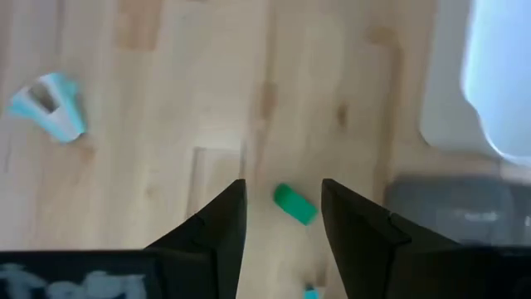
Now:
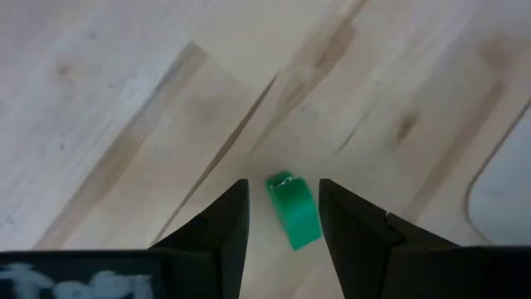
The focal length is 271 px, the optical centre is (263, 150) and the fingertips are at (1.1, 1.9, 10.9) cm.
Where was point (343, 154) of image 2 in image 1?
[309, 155]
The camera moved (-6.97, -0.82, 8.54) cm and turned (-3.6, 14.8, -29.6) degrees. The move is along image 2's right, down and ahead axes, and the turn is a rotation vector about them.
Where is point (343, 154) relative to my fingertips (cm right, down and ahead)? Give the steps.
In image 1: (309, 155)
Lens distortion: small
Without the rotation = (309, 155) rotated by (3.6, -14.8, 29.6) degrees = (237, 143)
Disparity in x = 237 - 343 = -106 px
Pixels from centre = 237 - 263 = -26 px
Depth = (focal length * move right - pixels from centre * move ahead) / disparity = (271 * (-6.97) - (-26) * 8.54) / (-106) = (-1888.87 - (-222.04)) / (-106) = -1666.83 / (-106) = 15.7 cm
Right of the camera = (x - centre x) * depth / focal length = (343 - 263) * 15.7 / 271 = 4.6 cm
Down from the camera = (y - centre y) * depth / focal length = (154 - 150) * 15.7 / 271 = 0.2 cm
Offset = (right, down, depth) - fingertips = (4.6, 0.2, 15.7) - (1.1, 1.9, 10.9) = (3.5, -1.7, 4.8) cm
Between the fingers? no
